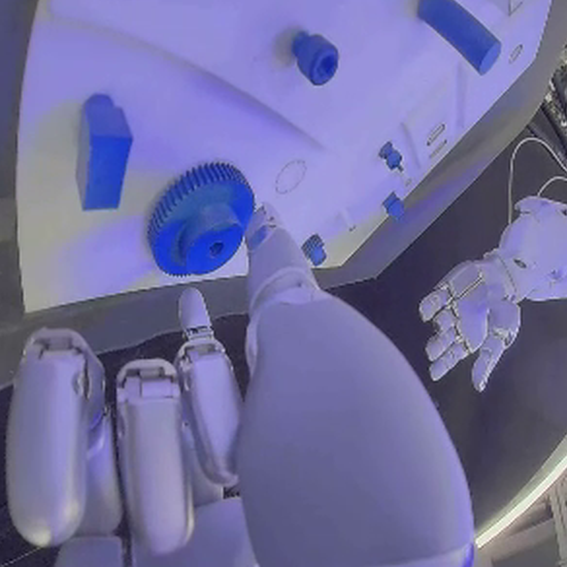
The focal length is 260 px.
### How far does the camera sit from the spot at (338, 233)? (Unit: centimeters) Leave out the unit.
30.3

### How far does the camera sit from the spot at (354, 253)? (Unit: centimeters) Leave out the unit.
41.6

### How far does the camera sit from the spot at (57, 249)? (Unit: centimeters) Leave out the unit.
9.3

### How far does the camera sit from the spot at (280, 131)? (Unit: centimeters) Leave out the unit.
13.4

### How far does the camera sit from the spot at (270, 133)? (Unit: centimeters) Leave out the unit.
13.1

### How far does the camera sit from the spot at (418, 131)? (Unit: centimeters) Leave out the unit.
20.3

